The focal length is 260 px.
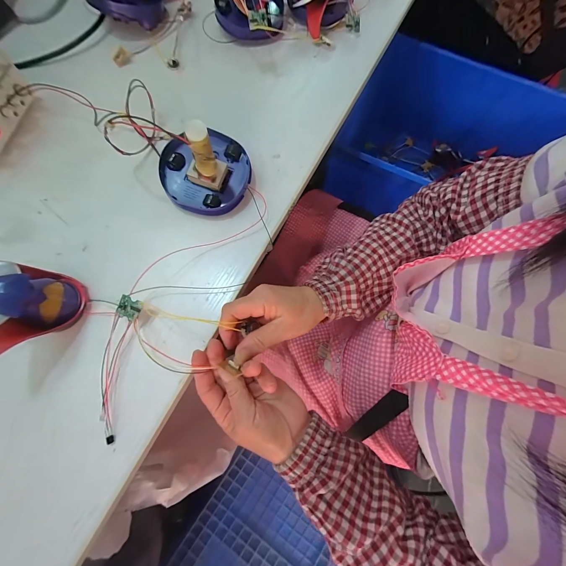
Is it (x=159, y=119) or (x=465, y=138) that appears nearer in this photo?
(x=159, y=119)

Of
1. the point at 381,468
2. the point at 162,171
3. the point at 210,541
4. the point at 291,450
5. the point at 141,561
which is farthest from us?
the point at 141,561

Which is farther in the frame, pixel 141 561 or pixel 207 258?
pixel 141 561

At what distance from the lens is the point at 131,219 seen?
0.330 metres

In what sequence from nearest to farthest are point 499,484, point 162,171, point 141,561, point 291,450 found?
point 499,484 → point 291,450 → point 162,171 → point 141,561

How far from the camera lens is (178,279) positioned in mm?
308

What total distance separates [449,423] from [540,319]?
0.320 feet

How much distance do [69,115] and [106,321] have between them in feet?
0.997

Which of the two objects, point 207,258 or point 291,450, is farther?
point 207,258

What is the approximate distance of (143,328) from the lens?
292mm

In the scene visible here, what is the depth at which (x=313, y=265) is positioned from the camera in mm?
514

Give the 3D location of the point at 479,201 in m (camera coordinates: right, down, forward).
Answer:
(0.203, -0.085, 0.267)

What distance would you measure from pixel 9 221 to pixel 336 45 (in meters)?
0.543

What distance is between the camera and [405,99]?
0.697 meters

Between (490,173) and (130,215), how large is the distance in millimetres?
418

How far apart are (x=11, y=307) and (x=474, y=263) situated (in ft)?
1.402

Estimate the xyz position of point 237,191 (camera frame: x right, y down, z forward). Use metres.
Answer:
(-0.057, -0.115, 0.325)

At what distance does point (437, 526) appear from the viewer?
24.6 cm

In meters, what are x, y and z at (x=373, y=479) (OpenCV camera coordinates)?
(0.094, 0.203, 0.267)

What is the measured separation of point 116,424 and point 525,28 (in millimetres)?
1077

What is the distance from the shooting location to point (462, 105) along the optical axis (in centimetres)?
69.6

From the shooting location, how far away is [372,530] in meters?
0.226

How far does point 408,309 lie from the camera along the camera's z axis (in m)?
0.292
